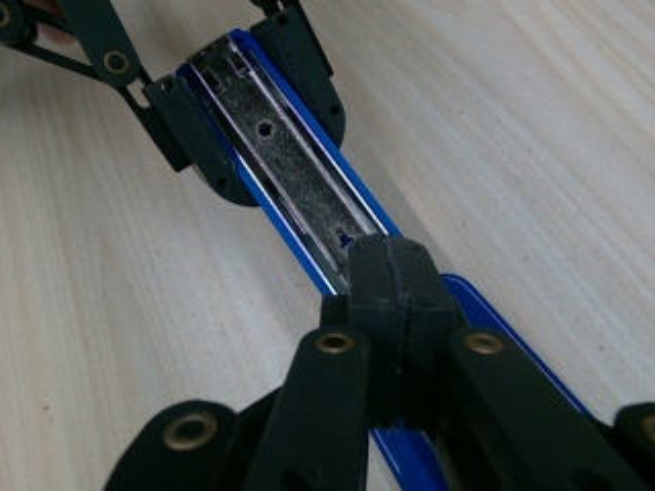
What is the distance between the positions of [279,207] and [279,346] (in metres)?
0.050

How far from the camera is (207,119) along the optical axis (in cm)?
12.3

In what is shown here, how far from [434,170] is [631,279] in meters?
0.071

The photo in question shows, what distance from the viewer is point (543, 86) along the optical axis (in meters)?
0.159

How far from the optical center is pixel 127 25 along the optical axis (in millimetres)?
220

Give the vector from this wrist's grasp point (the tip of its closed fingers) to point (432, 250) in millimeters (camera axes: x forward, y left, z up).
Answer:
(36, -22, 5)

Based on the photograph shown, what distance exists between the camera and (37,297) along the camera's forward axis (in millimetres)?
178

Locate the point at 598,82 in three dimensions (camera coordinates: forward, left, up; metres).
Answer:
(0.154, -0.097, 0.058)

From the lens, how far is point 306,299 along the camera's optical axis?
0.152 meters

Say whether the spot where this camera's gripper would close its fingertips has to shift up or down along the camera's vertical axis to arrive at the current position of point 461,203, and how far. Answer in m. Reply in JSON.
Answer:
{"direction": "up", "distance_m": 0.021}

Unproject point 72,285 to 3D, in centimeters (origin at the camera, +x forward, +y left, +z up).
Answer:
(17.6, 9.9, -1.6)

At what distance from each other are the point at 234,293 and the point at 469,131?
103 millimetres

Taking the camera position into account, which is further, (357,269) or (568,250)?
(568,250)

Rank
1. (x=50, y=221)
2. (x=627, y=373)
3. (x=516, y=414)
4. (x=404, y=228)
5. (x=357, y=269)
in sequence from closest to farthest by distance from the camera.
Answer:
(x=516, y=414)
(x=357, y=269)
(x=627, y=373)
(x=404, y=228)
(x=50, y=221)

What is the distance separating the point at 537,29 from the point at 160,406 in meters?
0.195

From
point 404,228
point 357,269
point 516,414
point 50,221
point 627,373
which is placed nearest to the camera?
point 516,414

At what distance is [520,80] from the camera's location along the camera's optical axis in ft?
0.530

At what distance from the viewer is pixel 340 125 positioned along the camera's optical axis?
0.135m

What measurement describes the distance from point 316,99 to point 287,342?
0.256ft

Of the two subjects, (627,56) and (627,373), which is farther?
(627,56)

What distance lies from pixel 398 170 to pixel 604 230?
70 millimetres

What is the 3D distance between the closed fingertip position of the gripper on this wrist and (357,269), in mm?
26

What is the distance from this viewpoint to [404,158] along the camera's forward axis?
0.162 metres

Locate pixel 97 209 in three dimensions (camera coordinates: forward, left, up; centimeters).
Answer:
(18.6, 9.5, 1.5)

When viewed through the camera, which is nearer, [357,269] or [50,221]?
[357,269]

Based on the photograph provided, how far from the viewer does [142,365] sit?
0.158 meters

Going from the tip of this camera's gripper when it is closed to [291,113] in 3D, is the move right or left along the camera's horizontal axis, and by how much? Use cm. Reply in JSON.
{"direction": "left", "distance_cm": 2.3}
